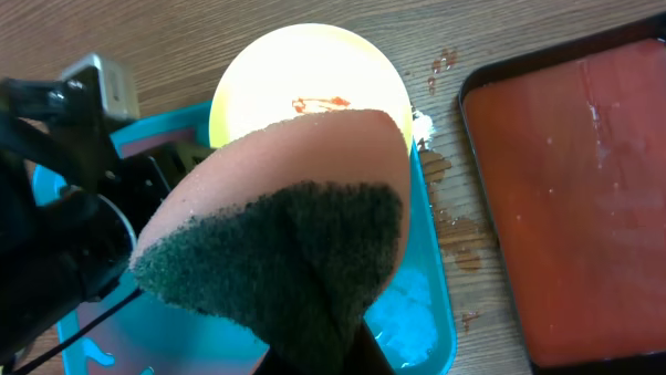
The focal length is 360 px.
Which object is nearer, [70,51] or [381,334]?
[381,334]

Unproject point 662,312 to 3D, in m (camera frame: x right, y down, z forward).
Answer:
(0.269, 0.102, 0.299)

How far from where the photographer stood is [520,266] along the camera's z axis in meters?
0.32

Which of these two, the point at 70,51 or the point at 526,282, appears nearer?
the point at 526,282

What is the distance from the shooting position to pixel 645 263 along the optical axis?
0.30 m

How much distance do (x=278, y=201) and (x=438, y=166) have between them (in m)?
0.29

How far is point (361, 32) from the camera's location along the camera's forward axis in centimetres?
34.1

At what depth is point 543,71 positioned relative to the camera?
12.24 inches

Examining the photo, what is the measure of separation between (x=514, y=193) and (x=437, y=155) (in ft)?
0.24

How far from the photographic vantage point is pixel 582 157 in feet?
1.01

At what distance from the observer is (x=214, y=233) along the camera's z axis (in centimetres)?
6.5

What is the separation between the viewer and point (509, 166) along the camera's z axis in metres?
0.32

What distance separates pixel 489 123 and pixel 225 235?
30.6cm

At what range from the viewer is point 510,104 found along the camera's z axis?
31.6cm

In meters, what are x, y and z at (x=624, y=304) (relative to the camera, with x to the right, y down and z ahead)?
(0.243, 0.098, 0.303)

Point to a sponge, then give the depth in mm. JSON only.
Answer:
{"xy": [289, 228], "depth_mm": 66}

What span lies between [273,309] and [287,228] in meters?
0.01

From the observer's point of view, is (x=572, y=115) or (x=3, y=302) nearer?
(x=3, y=302)
